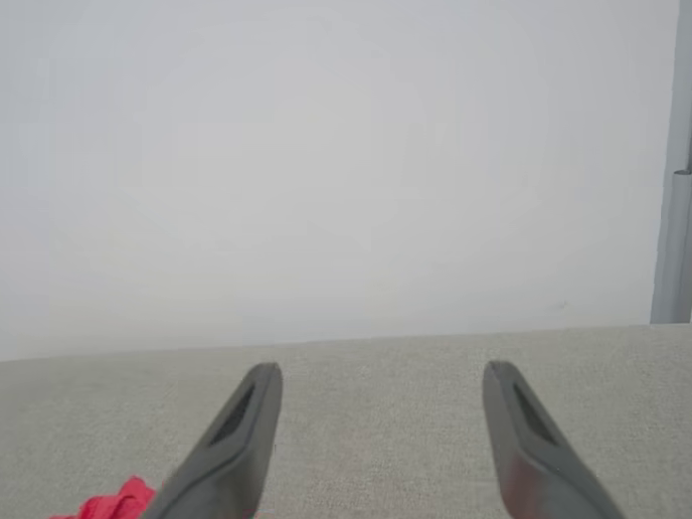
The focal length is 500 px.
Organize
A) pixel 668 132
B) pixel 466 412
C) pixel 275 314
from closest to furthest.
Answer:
1. pixel 466 412
2. pixel 668 132
3. pixel 275 314

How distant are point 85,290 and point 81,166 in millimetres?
185

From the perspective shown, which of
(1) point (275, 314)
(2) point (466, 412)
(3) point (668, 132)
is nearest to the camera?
(2) point (466, 412)

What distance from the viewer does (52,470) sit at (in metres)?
0.374

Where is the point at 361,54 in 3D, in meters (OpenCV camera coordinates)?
(0.017, -0.224, 0.556)

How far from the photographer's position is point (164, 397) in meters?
0.443

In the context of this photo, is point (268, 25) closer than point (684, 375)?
No

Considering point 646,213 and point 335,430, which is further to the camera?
point 646,213

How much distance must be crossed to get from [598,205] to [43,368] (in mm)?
672

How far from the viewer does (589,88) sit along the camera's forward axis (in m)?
0.528

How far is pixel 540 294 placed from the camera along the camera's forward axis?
615mm

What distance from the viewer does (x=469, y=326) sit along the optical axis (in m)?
0.646

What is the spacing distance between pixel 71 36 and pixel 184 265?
0.301 m

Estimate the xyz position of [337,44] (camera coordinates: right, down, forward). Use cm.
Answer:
(-0.9, -23.5, 55.6)

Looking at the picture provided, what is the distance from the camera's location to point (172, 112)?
61.4cm

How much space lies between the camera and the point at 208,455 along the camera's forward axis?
80 mm

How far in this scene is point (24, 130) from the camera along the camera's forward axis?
2.144ft

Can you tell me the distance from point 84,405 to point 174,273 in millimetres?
267

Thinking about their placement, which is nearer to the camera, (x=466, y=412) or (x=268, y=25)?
(x=466, y=412)

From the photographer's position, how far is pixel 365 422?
1.148ft

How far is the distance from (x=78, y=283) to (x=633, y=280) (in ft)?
2.472

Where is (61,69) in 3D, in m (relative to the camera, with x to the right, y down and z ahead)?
(-0.341, -0.227, 0.616)

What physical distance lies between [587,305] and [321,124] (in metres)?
0.398
